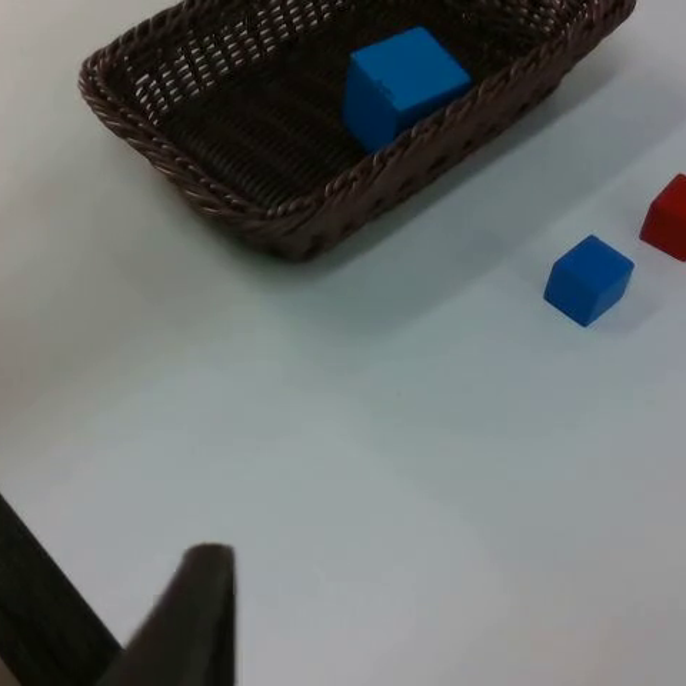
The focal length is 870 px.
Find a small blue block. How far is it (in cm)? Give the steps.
Position in the image: (590, 277)
Opposite edges: (565, 314), (610, 248)
Span in the image = √((610 - 565)² + (314 - 248)²) = 80 px
Actual span ≈ 4.1 cm
Depth = focal length × actual span / span in the image = 870 × 4.1 / 80 = 44.6 cm
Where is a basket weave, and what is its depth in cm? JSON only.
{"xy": [222, 89], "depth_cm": 58.5}
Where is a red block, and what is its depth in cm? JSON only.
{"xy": [679, 220], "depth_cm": 47.1}
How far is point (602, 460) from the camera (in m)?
0.424
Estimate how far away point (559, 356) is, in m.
0.462
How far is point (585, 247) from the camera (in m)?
0.462
